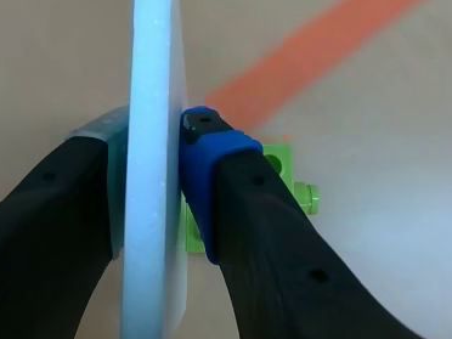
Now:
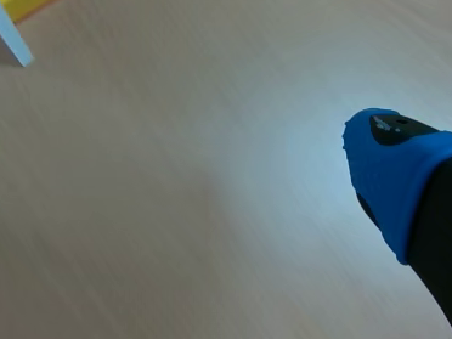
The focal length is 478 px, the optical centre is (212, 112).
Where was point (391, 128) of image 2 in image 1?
on the gripper
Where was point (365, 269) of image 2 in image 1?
out of view
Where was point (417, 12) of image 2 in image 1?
out of view
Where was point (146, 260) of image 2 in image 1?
out of view
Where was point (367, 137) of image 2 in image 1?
on the gripper
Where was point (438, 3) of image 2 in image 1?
out of view
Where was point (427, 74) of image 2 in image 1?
out of view
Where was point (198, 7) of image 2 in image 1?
[388, 159]
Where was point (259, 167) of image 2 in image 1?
out of view
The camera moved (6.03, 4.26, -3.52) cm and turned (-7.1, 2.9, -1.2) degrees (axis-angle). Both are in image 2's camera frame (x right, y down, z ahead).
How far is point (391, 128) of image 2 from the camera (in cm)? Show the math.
In image 1: it moves with the camera, so can't triangulate
Estimated depth ≈ 9.9 cm
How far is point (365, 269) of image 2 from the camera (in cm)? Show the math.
In image 1: out of view, so can't triangulate
Estimated depth ≈ 19.5 cm
